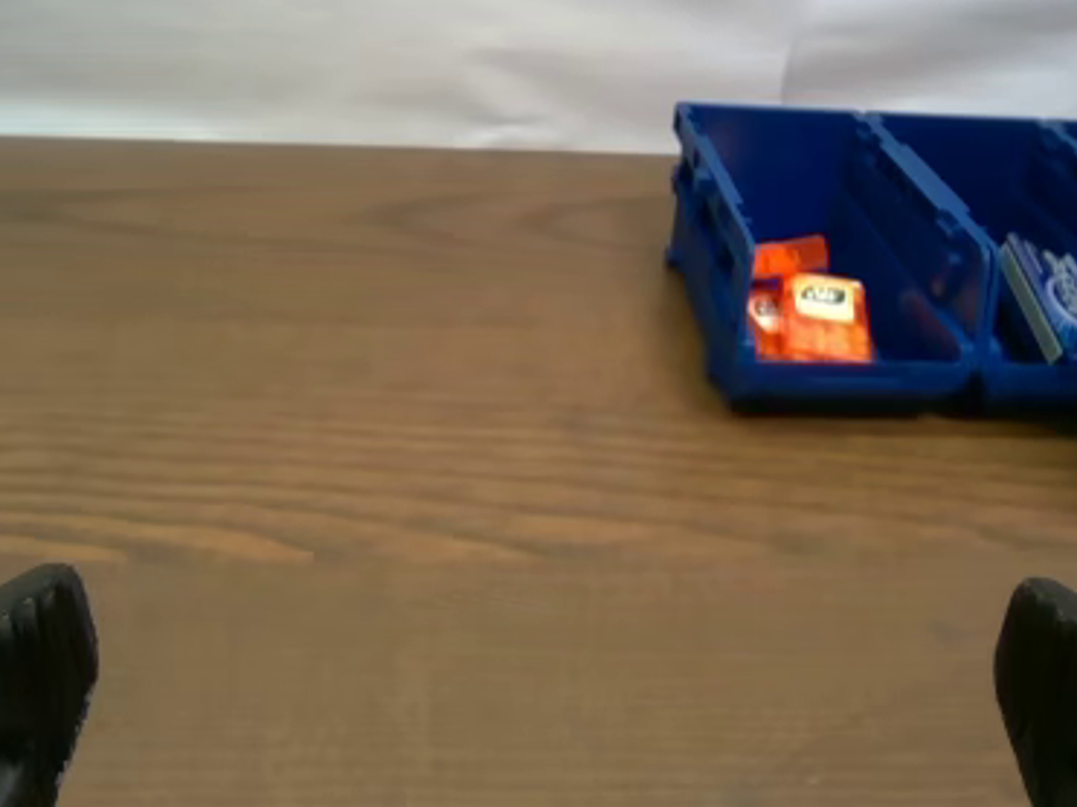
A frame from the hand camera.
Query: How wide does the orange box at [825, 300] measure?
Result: 3.5 centimeters
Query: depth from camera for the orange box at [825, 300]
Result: 41.4 centimeters
